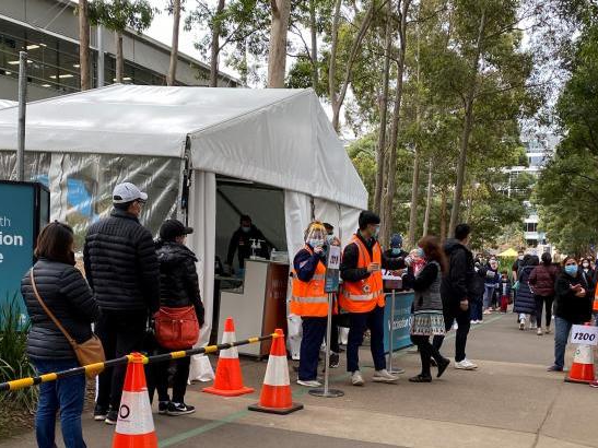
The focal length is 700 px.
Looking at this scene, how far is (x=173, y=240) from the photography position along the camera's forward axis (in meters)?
6.29

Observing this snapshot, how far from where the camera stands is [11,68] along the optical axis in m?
28.8

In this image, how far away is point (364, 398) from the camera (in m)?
7.62

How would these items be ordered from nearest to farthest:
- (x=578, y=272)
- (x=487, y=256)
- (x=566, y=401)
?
(x=566, y=401) → (x=578, y=272) → (x=487, y=256)

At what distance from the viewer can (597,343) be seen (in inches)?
359

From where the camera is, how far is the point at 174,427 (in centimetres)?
600

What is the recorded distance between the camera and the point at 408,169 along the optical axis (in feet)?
151

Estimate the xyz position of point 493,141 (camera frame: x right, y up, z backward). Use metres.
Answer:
(9.22, 3.91, -33.28)

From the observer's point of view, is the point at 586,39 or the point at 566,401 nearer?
the point at 566,401

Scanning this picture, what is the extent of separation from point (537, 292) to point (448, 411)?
8222 millimetres

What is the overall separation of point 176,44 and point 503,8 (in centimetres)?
1303

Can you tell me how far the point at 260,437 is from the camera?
5817mm

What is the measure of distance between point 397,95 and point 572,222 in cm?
2982

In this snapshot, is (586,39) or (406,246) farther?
(406,246)

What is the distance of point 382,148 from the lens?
74.4 feet

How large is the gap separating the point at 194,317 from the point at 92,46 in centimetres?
2683

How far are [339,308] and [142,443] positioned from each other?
4809 millimetres

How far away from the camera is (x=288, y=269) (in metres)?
9.87

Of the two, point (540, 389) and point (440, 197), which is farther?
point (440, 197)

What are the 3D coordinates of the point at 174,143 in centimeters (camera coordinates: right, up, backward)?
(-137, 89, -769)

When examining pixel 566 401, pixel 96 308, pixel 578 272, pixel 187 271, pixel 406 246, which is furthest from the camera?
pixel 406 246

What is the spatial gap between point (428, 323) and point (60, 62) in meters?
26.5

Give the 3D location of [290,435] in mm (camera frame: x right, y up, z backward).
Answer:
(-74, -1790, -5918)
